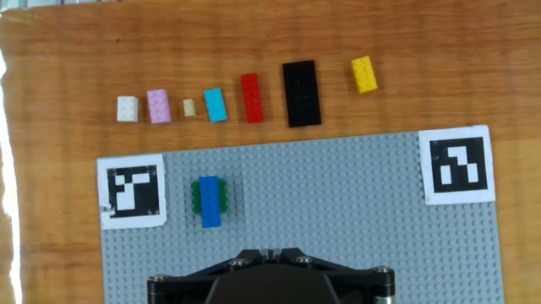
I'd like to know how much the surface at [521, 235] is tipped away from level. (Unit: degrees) 0 degrees.
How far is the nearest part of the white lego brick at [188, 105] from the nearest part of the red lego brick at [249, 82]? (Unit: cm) 4.9 cm.
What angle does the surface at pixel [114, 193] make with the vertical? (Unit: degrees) 88 degrees.
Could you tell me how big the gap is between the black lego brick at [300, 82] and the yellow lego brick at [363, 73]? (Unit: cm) 3.5 cm.
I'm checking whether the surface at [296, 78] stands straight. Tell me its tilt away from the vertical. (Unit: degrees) 87 degrees.
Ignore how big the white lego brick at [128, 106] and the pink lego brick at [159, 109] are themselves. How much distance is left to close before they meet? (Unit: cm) 1.2 cm.
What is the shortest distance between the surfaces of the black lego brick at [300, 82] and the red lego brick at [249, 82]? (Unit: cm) 2.4 cm.
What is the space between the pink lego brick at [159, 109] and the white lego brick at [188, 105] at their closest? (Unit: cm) 1.3 cm.
